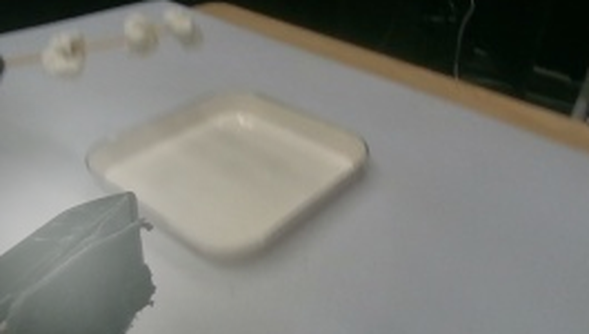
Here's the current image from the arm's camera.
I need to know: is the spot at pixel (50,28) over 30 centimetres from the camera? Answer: Yes.
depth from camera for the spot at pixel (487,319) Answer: 23.8 centimetres.
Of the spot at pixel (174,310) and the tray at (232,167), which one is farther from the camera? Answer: The tray at (232,167).
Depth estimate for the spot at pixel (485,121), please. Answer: 41.3 centimetres.
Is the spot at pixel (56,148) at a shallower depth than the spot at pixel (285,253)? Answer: No.
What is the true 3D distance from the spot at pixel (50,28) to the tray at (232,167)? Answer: 37.1 centimetres.
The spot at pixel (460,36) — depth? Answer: 183.9 centimetres.
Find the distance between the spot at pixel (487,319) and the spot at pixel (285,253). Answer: 11.5 centimetres.
